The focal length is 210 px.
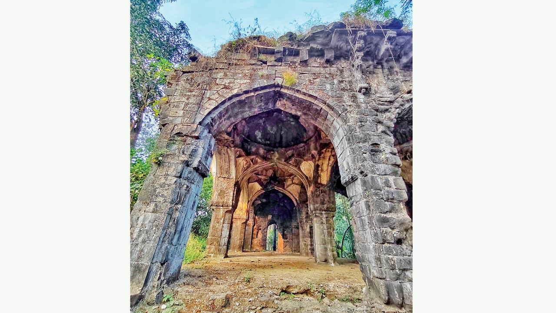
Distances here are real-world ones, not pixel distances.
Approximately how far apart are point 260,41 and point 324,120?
2.60 metres

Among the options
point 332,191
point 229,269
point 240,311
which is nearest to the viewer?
point 240,311

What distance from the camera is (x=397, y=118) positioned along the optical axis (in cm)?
483

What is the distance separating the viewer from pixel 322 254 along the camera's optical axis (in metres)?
8.03

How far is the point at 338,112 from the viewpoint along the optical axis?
15.2 feet

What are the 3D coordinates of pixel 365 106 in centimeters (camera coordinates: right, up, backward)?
(194, 111, -464)

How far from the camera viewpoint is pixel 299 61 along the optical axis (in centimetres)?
519

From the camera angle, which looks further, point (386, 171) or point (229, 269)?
point (229, 269)

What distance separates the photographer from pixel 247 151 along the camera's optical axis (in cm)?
1072

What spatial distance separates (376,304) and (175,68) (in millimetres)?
6190

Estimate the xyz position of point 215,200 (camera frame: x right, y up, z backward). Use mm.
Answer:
(-2795, -1963, -9352)

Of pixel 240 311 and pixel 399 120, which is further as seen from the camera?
pixel 399 120

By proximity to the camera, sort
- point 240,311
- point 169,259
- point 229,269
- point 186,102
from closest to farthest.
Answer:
point 240,311, point 169,259, point 186,102, point 229,269

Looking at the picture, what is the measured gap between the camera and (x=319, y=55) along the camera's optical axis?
5293 mm

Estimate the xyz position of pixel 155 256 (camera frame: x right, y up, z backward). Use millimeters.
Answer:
(-1930, -1573, -3314)

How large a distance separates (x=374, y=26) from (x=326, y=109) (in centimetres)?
220

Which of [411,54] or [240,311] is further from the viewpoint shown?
[411,54]

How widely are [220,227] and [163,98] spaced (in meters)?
5.99

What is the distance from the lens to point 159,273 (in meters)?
3.31

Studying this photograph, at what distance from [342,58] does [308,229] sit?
953 centimetres

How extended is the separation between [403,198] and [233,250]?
10212 millimetres

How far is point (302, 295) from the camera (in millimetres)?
3531

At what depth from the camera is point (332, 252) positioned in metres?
7.89
